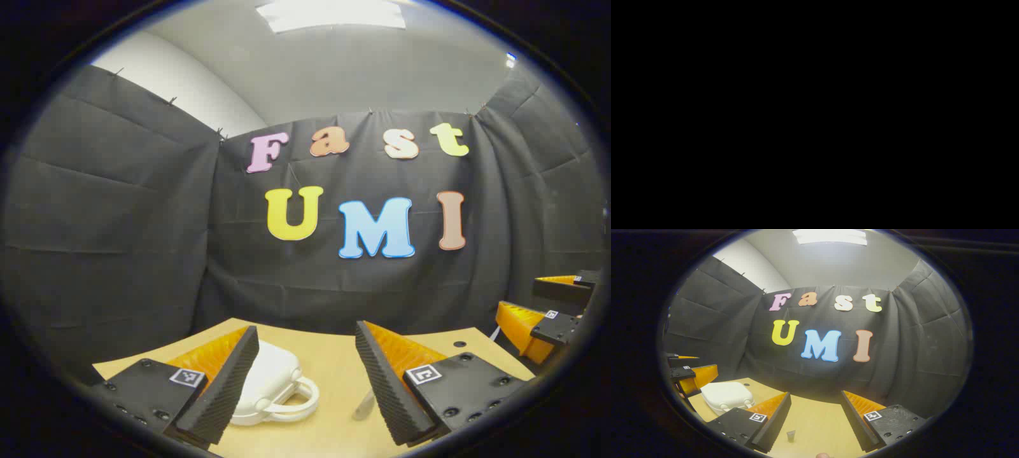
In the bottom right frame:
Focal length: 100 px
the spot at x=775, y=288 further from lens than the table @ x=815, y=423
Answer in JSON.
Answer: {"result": true}
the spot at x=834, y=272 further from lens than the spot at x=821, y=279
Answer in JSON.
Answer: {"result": false}
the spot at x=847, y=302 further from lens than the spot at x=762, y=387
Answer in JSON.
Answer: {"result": true}
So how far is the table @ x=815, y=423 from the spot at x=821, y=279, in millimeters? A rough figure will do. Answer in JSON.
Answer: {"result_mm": 3126}
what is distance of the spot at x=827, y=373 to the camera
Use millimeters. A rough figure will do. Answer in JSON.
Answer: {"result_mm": 784}
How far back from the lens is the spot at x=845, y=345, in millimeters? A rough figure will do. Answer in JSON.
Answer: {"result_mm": 789}
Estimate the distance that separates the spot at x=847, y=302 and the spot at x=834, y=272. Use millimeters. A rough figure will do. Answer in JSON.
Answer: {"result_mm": 1896}
